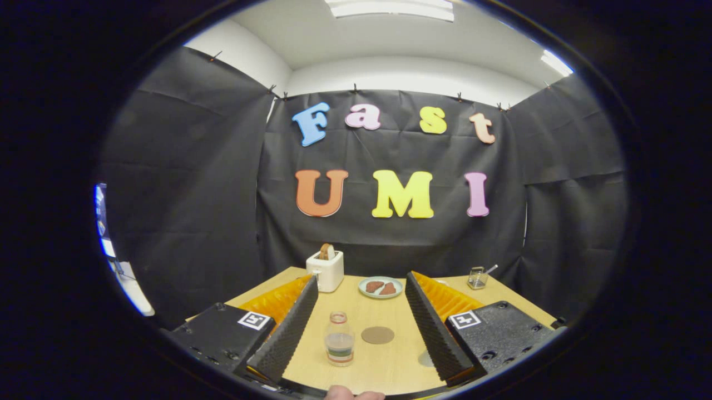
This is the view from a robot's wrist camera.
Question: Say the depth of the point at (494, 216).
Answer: approximately 33.2 inches

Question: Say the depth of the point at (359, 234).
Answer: approximately 37.1 inches

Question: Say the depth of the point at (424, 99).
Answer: approximately 36.6 inches

